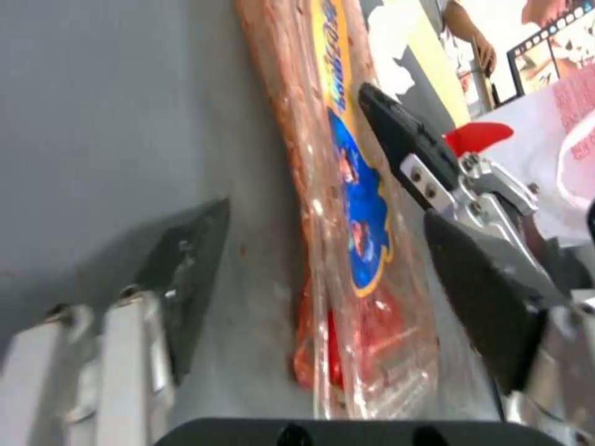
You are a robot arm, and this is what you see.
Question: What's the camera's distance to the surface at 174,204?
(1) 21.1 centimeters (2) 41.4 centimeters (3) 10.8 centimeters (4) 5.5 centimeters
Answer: (3)

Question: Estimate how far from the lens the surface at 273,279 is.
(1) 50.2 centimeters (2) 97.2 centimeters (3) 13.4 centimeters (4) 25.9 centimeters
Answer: (3)

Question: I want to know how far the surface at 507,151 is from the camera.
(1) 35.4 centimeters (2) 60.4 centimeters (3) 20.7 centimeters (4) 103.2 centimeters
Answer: (1)

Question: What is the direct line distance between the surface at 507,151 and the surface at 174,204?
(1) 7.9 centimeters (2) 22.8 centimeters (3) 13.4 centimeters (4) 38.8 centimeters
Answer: (4)

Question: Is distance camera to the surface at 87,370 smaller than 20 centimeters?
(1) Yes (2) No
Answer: (1)

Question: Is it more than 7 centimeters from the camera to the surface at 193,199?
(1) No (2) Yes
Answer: (2)

